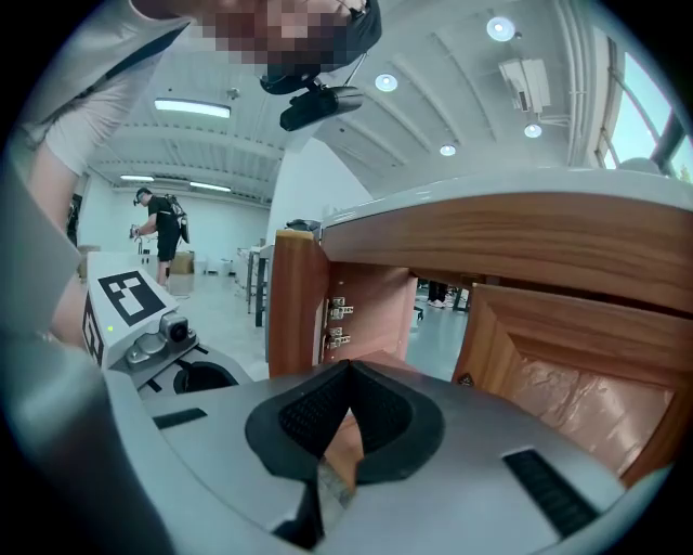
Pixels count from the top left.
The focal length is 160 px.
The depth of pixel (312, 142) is 3444 millimetres.
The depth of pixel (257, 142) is 2455 millimetres.
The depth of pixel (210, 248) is 4561 millimetres.
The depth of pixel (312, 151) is 3479 millimetres.
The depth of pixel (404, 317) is 577 millimetres.
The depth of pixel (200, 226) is 4238 millimetres.
